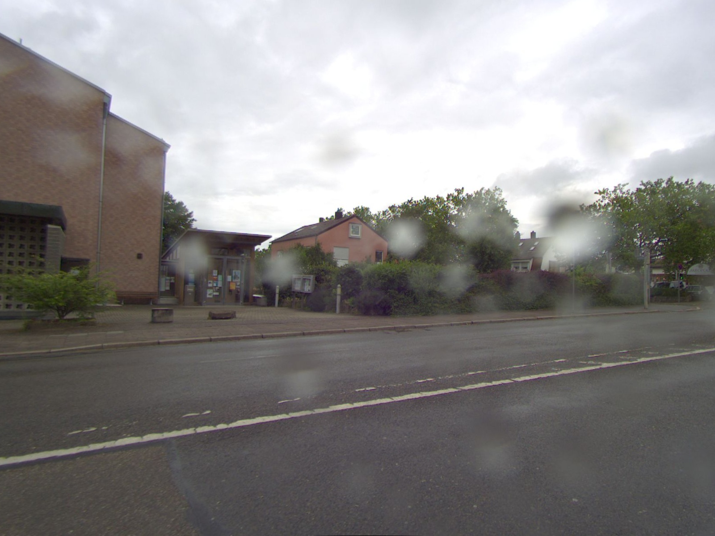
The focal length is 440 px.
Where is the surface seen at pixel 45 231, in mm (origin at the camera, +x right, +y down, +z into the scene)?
(-11104, -1241, 16047)

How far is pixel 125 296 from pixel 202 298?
12.6ft

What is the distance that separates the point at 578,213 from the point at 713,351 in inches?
1873

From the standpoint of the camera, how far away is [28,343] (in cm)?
953

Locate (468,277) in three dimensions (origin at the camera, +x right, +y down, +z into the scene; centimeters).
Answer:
(490, 41, 1915)

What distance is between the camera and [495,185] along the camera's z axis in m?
63.1

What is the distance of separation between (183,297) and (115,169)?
736 centimetres

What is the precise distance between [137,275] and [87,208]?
179 inches

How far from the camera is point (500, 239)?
4292 centimetres

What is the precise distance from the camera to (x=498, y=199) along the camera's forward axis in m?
63.3

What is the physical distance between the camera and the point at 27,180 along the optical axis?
19.6 metres

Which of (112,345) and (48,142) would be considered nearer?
(112,345)

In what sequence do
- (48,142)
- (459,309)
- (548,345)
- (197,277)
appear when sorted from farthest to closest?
(197,277)
(48,142)
(459,309)
(548,345)

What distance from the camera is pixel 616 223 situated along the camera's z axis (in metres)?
43.7

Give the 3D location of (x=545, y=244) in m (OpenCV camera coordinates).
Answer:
(28.03, -3.37, 64.79)

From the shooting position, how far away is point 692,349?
27.4 ft

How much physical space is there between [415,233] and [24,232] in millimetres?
35396

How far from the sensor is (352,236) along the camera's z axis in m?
49.5

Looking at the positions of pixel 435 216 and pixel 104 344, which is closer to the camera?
pixel 104 344

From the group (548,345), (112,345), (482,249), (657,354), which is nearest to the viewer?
(657,354)

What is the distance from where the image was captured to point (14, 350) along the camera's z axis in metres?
9.04

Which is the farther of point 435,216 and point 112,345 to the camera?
point 435,216

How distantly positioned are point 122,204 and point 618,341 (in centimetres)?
2361
